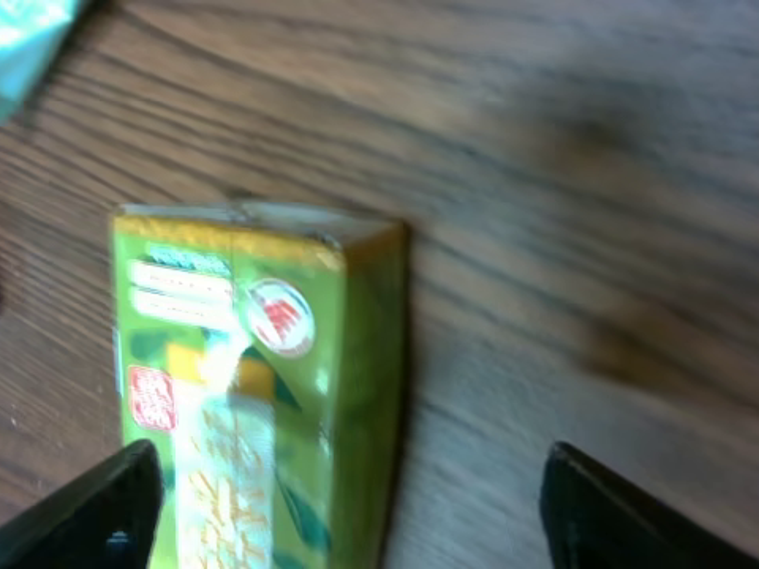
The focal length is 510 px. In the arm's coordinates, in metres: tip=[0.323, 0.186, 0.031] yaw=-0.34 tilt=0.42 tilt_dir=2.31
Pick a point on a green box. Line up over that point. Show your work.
Green box: pixel (260, 285)
Going straight down, the gripper lands at: (381, 420)
Gap right in the image ≈ -0.021 m
Gap up in the image ≈ 0.032 m
Image right, in the arm's axes = (cos(yaw), sin(yaw)) = (cos(-0.34), sin(-0.34)) = (0.943, -0.333)
Image up, in the arm's axes = (-sin(yaw), cos(yaw)) = (0.333, 0.943)
Move = gap right × image right + gap up × image up = -0.021 × (0.943, -0.333) + 0.032 × (0.333, 0.943) = (-0.009, 0.037) m
Target = tip + move = (0.323, 0.186) + (-0.009, 0.037) = (0.314, 0.223) m
Length of the move = √((-0.009)² + 0.037²) = 0.038 m
Lined up to begin with (within 0.02 m)? 0.038 ≥ 0.02, so no
